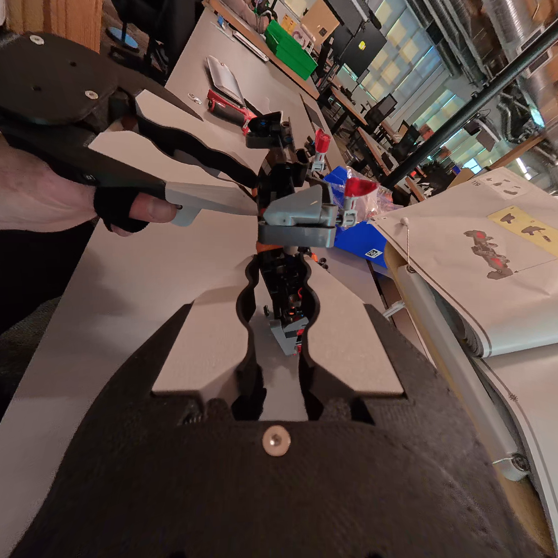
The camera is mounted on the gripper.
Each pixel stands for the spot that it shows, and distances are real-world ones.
- How far are the point at column 303, row 250 and the point at column 313, row 51 from each other? No need to be exact. Write numbers in words.
- five hundred seventy-three centimetres
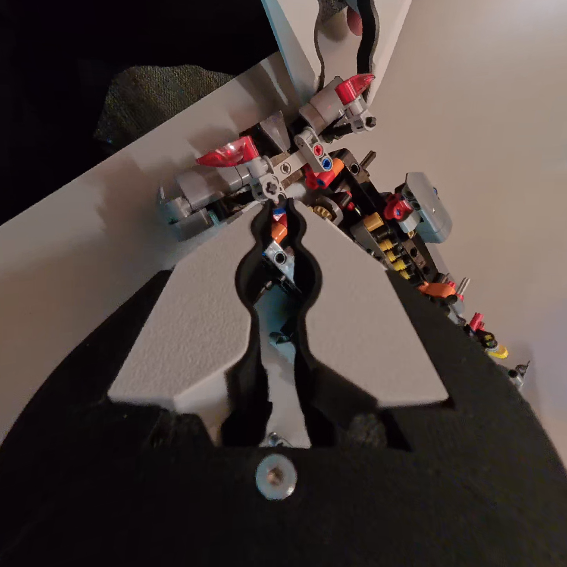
- How far are the point at column 319, row 106 and the point at column 163, row 310 from each other? No need to be exact. Write numbers in words.
- twelve centimetres
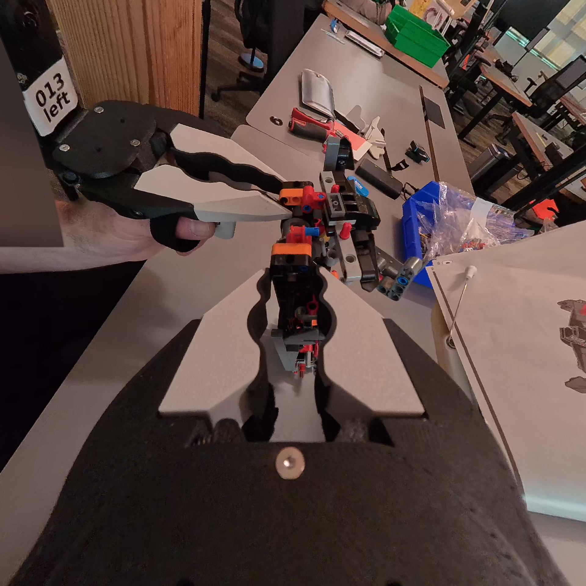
- How far are the point at column 15, row 441 and the point at column 526, row 22 from each other? No need to be exact. Write numbers in words.
- seven hundred eighty-nine centimetres
